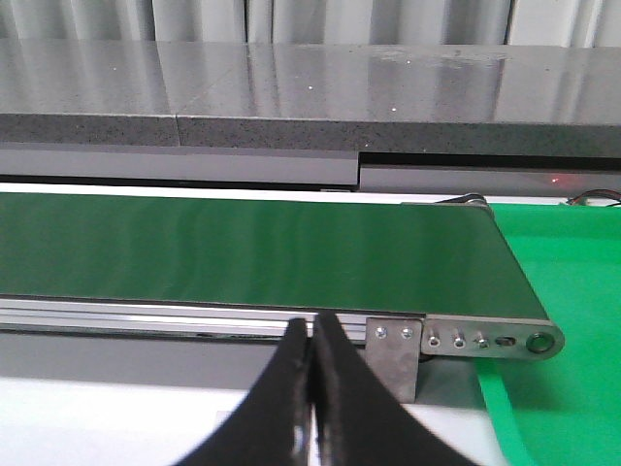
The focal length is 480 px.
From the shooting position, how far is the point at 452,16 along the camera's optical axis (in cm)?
106.6

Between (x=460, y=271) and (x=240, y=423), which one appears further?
(x=460, y=271)

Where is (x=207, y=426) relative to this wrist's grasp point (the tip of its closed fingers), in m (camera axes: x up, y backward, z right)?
(-0.096, -0.183, -0.065)

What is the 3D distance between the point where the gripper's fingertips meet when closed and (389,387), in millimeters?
214

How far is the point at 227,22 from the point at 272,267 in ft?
3.052

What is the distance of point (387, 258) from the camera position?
1.114 feet

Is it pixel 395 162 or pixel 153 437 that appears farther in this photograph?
pixel 395 162

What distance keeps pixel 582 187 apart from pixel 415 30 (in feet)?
2.108

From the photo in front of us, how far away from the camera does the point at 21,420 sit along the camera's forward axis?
0.302m

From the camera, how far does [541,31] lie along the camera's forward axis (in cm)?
97.0

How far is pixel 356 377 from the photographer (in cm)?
8.4

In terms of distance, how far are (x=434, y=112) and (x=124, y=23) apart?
87.9 cm

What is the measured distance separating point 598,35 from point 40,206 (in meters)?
1.035

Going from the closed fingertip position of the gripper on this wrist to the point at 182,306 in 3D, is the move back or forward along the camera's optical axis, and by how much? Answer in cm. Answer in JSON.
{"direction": "forward", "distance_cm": 17.9}

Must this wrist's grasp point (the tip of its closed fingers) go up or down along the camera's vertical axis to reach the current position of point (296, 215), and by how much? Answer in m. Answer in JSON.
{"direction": "up", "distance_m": 0.038}

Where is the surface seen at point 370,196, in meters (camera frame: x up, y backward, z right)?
(0.031, -0.595, 0.078)

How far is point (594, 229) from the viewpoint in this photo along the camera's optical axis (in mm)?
488

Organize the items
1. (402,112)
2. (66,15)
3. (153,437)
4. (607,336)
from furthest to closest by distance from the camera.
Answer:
1. (66,15)
2. (402,112)
3. (607,336)
4. (153,437)

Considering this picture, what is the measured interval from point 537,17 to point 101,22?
969 mm

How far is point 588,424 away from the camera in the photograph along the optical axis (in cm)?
29.5

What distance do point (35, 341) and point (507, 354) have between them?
33.6 cm

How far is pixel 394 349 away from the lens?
29.4cm

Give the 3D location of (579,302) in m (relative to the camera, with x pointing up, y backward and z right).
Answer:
(-0.067, -0.401, 0.227)

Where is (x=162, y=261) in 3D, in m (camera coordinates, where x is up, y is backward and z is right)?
(-0.028, -0.338, -0.102)

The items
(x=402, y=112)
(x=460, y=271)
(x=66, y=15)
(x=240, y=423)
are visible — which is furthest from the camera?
(x=66, y=15)

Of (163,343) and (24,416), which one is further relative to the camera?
(163,343)

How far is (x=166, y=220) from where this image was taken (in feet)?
1.279
